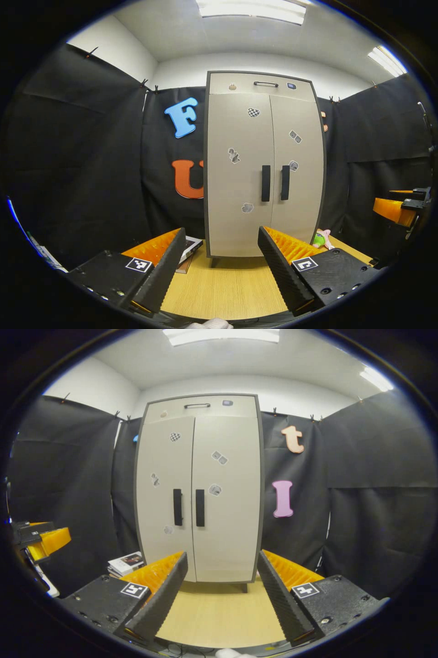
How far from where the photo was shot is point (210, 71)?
1.783 feet

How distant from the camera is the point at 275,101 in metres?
0.481

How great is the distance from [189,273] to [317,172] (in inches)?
29.59

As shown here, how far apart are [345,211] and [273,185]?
3.899ft

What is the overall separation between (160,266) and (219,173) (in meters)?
0.438

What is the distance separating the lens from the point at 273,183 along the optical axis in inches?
19.12

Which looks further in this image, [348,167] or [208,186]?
[348,167]

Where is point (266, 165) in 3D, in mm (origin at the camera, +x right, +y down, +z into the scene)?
(163, 4, 481)

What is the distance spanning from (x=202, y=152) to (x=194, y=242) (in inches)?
26.98

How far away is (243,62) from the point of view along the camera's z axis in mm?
1313

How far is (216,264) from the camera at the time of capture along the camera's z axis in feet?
1.873

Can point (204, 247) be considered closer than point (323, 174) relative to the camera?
No

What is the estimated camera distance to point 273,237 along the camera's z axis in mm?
116

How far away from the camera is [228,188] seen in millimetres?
502

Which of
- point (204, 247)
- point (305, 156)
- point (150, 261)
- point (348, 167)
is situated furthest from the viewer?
point (348, 167)

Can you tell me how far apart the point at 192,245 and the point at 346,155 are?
1451 millimetres

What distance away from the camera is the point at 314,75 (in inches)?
49.46

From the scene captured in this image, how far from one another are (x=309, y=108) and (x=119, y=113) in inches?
40.28

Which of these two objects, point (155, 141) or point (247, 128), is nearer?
point (247, 128)

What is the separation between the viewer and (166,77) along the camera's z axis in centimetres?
134.4

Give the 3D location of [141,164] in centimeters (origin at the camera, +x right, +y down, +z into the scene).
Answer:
(-56.3, -0.4, 95.6)

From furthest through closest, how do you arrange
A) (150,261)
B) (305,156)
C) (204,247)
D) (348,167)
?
1. (348,167)
2. (204,247)
3. (305,156)
4. (150,261)

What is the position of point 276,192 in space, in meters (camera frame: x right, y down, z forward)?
(0.207, 0.114, 0.486)
